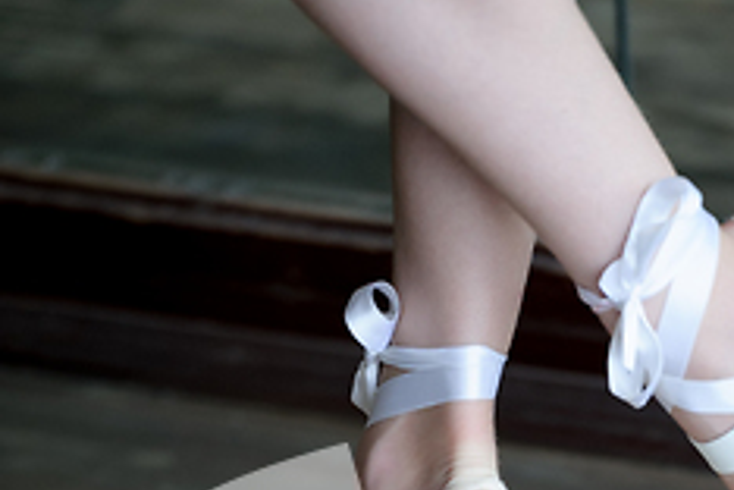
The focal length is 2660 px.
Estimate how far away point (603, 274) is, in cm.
123.6
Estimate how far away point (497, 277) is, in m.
1.385
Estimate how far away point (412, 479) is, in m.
1.380
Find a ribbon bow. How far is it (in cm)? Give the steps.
Location: (647, 281)
Endpoints: (616, 397), (672, 177)
Apparent span = sqrt((672 - 616)^2 + (397 - 177)^2) = 227 px
True span: about 10.5 cm
Depth = focal length * true span / apparent span = 2660 * 10.5 / 227 = 123.0 cm
